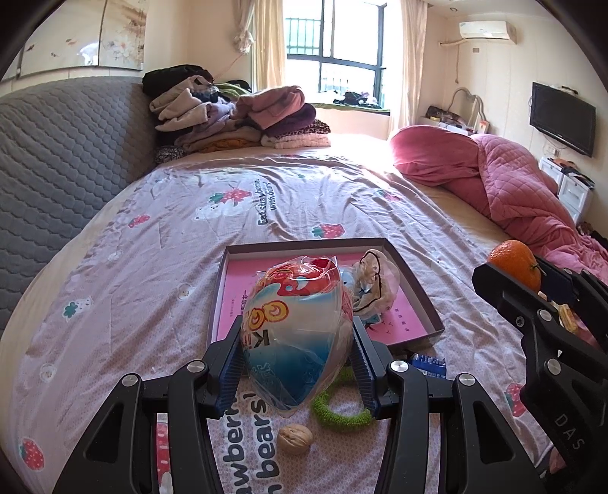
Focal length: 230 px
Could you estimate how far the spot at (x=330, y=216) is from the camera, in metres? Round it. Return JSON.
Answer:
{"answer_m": 0.54}
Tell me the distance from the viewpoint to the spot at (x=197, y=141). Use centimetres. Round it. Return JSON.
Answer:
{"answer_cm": 107}
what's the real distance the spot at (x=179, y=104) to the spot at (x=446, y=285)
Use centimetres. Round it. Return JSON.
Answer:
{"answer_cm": 135}
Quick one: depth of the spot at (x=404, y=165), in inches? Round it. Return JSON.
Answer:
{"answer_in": 31}
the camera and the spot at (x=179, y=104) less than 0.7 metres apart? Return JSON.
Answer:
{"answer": false}
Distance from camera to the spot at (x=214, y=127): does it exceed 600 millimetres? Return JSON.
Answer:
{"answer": true}
